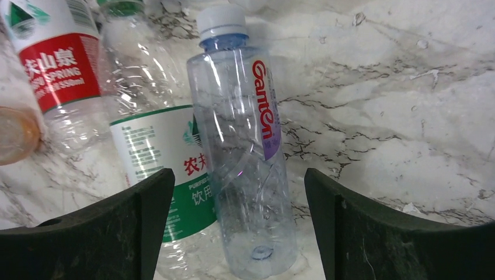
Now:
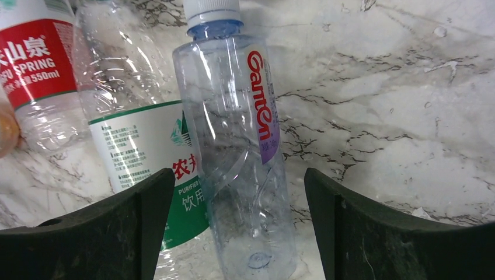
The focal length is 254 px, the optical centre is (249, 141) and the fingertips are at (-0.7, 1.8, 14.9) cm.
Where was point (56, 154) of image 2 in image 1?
[73, 156]
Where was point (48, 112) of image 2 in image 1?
[72, 115]
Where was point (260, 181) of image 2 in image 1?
[261, 178]
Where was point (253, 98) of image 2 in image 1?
[257, 101]
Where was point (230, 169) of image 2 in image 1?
[234, 166]
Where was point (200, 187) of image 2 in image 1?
[208, 184]
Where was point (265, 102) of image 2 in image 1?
[268, 105]
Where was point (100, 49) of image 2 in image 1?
[120, 59]
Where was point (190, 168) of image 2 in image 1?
[199, 166]
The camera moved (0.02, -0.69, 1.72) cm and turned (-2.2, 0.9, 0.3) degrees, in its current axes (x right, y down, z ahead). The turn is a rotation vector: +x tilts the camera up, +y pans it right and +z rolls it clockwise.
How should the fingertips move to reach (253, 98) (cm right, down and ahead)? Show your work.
Same point in image 1: (257, 101)
Lens distortion: small
With the camera's turn undone = (257, 101) rotated by (2.2, -0.9, -0.3) degrees = (253, 91)
Parallax in y = 91 - 98 = -7 px, too small to triangulate
Depth by eye: about 13.7 cm
Right of the camera = (x - centre x) * depth / focal length = (253 - 249) * 13.7 / 254 = 0.2 cm
Down from the camera = (y - centre y) * depth / focal length = (98 - 141) * 13.7 / 254 = -2.3 cm
Offset = (right, down, depth) - fingertips = (0.2, -2.3, 13.7) - (-0.7, 1.8, 14.9) = (0.9, -4.1, -1.2) cm
Between the fingers? no
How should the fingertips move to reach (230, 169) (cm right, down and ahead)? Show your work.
Same point in image 1: (234, 166)
Lens distortion: small
With the camera's turn undone = (234, 166) rotated by (2.2, -0.9, -0.3) degrees = (230, 156)
Parallax in y = 156 - 169 = -13 px
Pixels from centre = 156 - 141 = 15 px
Depth = (focal length * move down - pixels from centre * move ahead) / parallax = (254 * (-0.69) - 15 * 1.72) / (-13) = (-175.26 - 25.8) / (-13) = -201.06 / (-13) = 15.5 cm
Right of the camera = (x - centre x) * depth / focal length = (230 - 249) * 15.5 / 254 = -1.2 cm
Down from the camera = (y - centre y) * depth / focal length = (169 - 141) * 15.5 / 254 = 1.7 cm
Offset = (right, down, depth) - fingertips = (-1.2, 1.7, 15.5) - (-0.7, 1.8, 14.9) = (-0.5, -0.1, 0.6) cm
Between the fingers? yes
